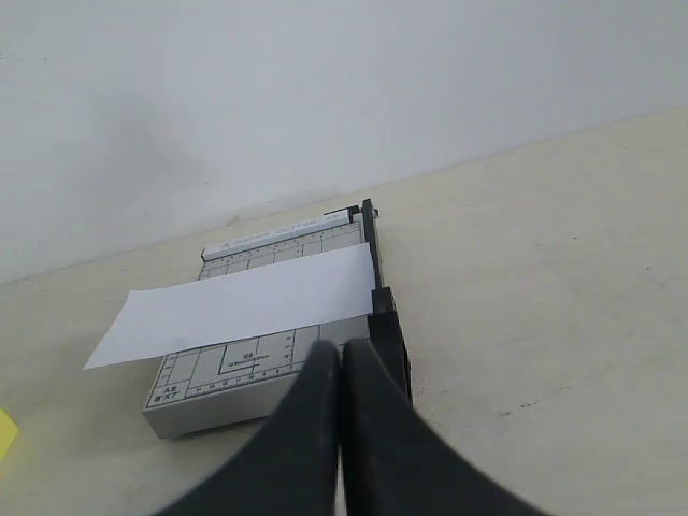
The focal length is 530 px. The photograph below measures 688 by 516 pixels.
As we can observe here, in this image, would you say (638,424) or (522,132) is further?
(522,132)

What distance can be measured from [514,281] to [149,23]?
46.2 cm

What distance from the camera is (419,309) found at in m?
0.447

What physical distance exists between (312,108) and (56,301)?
39.8 cm

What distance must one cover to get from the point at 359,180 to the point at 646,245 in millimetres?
344

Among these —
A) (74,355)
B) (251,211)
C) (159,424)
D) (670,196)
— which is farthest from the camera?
(251,211)

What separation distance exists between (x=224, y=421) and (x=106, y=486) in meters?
0.091

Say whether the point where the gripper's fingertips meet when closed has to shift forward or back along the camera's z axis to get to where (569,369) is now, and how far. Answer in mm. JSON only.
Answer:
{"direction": "forward", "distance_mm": 232}

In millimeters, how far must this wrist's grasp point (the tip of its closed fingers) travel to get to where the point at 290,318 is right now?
316

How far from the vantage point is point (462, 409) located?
13.73 inches

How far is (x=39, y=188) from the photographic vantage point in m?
0.687

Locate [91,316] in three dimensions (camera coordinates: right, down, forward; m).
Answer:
(-0.283, 0.093, 0.605)

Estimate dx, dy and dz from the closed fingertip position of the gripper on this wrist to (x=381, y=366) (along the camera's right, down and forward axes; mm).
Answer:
(8, -6, -17)

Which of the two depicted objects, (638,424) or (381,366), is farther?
(638,424)

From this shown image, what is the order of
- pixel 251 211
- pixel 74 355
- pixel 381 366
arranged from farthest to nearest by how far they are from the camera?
pixel 251 211 → pixel 74 355 → pixel 381 366

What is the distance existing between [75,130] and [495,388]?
1.843ft

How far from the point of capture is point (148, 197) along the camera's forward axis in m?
0.695

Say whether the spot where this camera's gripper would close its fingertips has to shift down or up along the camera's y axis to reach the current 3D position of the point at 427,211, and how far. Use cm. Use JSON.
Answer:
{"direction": "up", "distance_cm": 5.8}

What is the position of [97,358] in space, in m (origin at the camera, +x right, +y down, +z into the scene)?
(-0.209, 0.106, 0.457)

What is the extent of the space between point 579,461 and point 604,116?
0.470 metres

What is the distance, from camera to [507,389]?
13.85 inches

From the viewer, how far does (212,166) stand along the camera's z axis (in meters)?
0.671

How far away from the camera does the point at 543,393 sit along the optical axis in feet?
1.118

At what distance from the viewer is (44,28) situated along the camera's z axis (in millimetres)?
581

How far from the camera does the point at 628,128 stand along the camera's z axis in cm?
62.3

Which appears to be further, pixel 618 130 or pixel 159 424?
pixel 618 130

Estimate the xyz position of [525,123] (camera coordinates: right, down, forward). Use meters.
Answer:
(0.220, -0.134, 0.641)
